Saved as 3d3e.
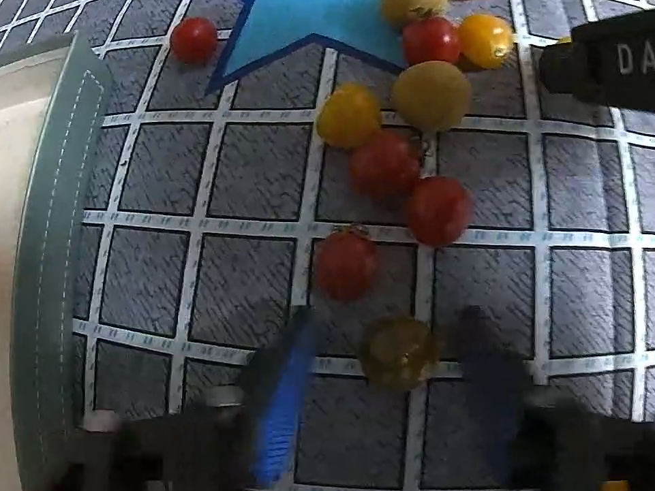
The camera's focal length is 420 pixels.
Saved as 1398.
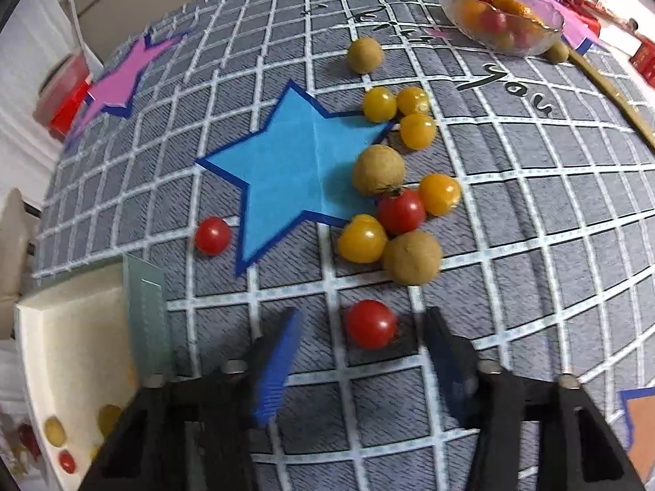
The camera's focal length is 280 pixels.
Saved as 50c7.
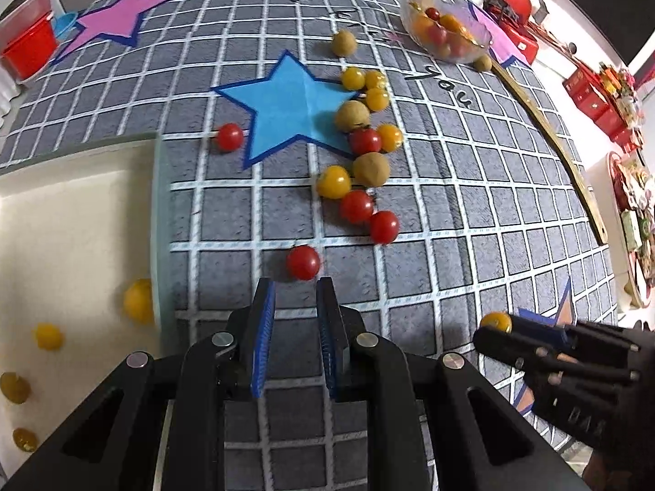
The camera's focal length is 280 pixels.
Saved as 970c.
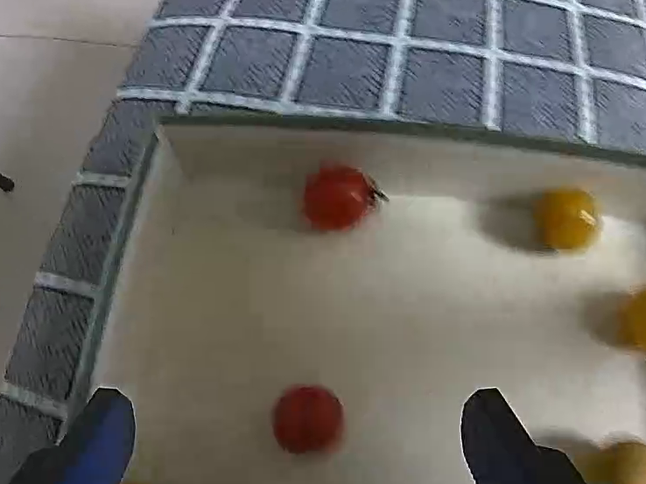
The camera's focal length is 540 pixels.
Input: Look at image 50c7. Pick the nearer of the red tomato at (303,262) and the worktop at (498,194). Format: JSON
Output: {"value": "red tomato"}
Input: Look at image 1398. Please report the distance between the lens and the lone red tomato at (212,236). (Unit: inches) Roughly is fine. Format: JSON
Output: {"value_in": 5}
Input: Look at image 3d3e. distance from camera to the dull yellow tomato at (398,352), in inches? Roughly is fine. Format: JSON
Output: {"value_in": 4}
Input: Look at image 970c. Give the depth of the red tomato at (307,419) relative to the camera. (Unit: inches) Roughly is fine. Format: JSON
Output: {"value_in": 6}
